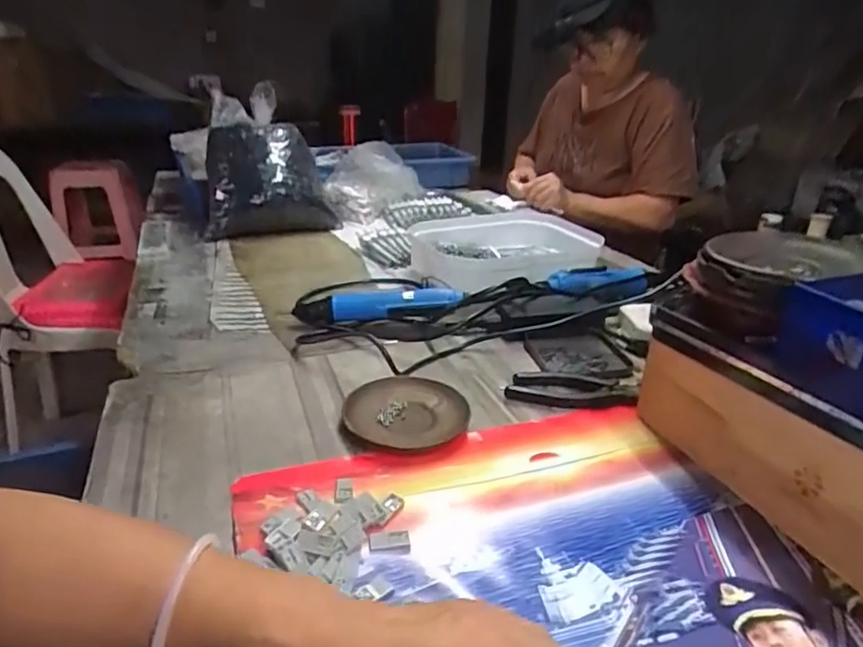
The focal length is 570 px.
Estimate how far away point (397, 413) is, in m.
0.526
